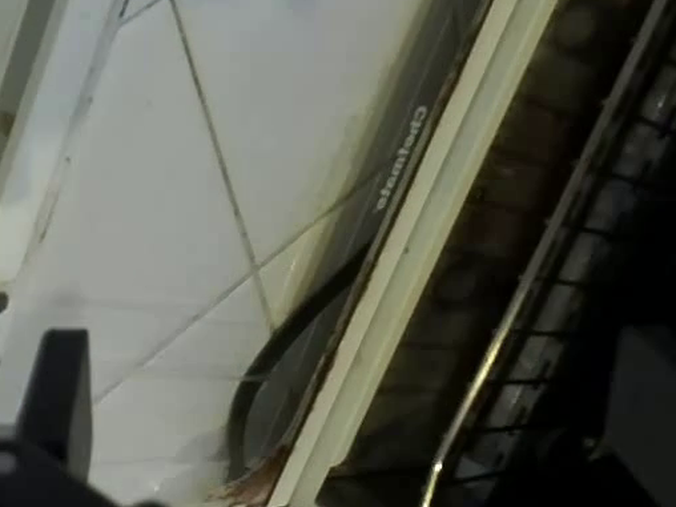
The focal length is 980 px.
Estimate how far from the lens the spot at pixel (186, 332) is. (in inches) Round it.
~13 inches.
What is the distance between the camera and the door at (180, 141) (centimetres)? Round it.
~28 centimetres.
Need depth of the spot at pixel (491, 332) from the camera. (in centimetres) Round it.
~43 centimetres.
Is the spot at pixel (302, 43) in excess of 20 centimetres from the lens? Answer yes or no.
Yes.
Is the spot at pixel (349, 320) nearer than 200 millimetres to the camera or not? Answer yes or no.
No.
